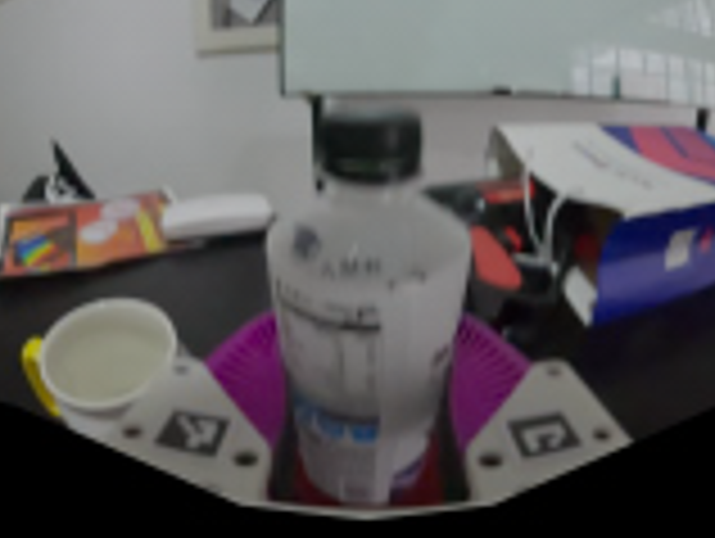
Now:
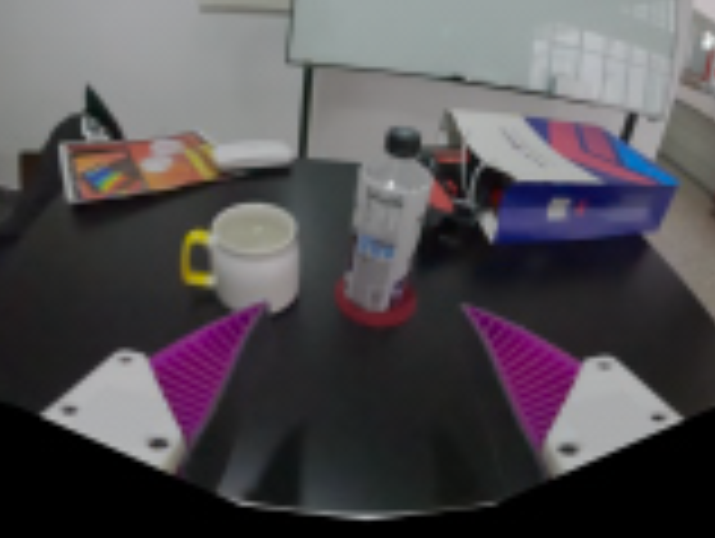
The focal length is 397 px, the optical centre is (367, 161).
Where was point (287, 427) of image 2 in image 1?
out of view
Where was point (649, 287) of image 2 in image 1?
out of view
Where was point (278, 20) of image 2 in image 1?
[284, 57]
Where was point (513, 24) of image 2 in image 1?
[559, 15]
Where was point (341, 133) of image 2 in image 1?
hidden
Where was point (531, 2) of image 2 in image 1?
out of view
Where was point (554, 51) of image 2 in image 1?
[612, 44]
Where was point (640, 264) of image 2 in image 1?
out of view
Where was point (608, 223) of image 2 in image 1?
out of view
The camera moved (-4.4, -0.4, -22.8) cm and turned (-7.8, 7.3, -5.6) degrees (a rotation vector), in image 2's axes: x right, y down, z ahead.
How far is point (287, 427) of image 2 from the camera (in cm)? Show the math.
Match in image 1: out of view, so can't triangulate
Depth: about 25.7 cm
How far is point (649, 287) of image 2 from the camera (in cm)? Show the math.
Match in image 1: out of view, so can't triangulate
Depth: about 45.7 cm
